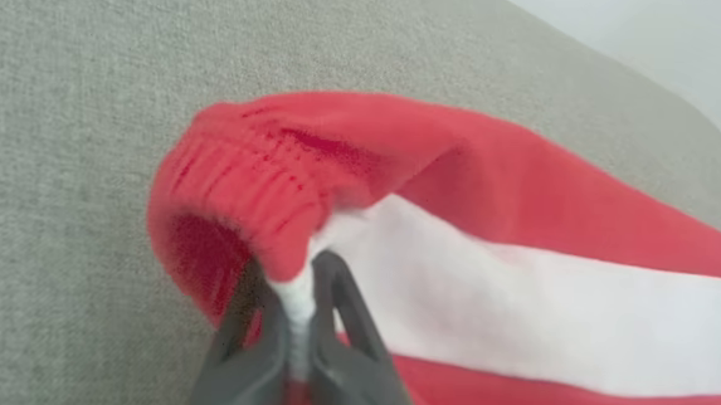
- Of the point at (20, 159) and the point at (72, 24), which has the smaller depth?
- The point at (20, 159).
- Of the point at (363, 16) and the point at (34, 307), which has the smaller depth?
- The point at (34, 307).
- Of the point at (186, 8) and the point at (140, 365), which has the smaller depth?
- The point at (140, 365).
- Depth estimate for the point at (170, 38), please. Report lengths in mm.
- It's about 180 mm away.
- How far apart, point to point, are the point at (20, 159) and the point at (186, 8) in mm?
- approx 87 mm
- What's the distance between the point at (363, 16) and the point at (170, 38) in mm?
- Straight line: 110 mm.
